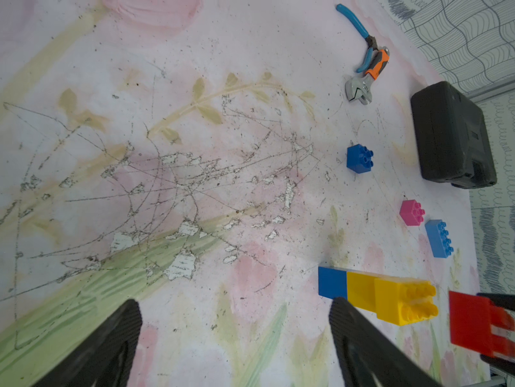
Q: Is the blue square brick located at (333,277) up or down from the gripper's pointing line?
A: down
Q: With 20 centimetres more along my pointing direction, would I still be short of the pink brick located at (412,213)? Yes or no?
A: Yes
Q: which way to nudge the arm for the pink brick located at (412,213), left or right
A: right
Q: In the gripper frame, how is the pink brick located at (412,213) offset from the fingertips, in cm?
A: right 31.0, down 11.9, forward 25.7
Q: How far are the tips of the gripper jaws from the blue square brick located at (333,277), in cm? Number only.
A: 20.0
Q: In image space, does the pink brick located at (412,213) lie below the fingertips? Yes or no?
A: No
